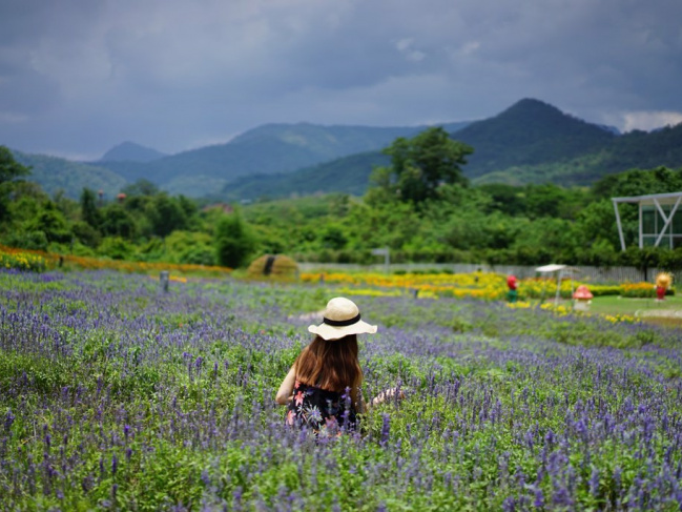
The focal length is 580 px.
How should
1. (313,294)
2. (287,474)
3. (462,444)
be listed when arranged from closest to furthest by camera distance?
(287,474) → (462,444) → (313,294)

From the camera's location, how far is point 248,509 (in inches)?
99.4

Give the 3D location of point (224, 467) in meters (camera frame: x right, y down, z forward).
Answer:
(-0.56, 1.01, 2.80)

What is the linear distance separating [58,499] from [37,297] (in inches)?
218

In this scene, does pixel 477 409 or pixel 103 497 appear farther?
pixel 477 409

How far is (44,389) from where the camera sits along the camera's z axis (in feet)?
14.4

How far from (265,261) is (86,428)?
29.0 metres

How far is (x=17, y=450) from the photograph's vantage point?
3.36 metres

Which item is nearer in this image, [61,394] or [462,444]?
[462,444]

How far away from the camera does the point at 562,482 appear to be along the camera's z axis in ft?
8.92

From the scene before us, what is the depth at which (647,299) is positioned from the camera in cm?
1705

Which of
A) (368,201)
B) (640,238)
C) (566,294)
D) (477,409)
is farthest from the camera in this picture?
(368,201)

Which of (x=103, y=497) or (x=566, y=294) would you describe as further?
(x=566, y=294)

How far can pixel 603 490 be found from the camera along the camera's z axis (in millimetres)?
3024

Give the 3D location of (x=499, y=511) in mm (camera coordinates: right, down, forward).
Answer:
(786, 1264, 2874)

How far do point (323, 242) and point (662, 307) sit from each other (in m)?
43.2

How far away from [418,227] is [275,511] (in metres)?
52.4

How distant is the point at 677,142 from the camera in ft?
96.9

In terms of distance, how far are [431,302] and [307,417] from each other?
13.7m

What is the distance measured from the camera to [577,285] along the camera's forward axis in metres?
21.8

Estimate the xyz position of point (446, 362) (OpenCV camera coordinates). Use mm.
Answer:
(1099, 1110, 6077)

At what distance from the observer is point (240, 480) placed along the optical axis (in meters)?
2.84

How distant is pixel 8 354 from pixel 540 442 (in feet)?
13.2
